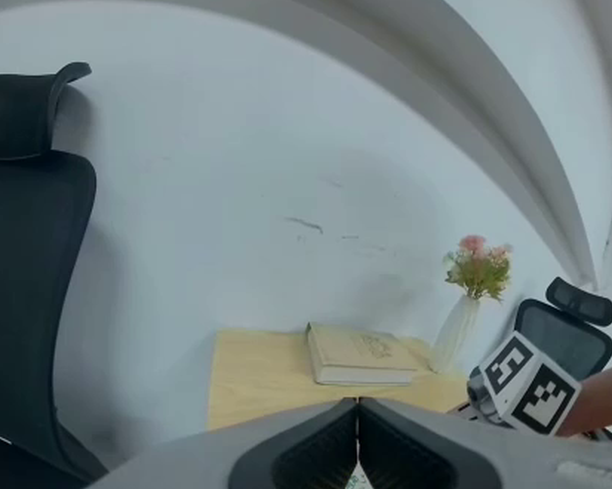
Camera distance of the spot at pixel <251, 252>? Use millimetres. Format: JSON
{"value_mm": 458}
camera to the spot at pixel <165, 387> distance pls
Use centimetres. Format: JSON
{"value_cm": 44.6}
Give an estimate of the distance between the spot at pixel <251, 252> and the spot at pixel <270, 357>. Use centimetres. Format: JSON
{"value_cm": 20.9}
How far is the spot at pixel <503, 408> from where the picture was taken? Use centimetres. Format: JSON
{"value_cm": 10.0}
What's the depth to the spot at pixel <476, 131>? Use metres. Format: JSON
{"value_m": 0.534}
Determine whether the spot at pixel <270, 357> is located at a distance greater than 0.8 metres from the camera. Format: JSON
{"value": false}
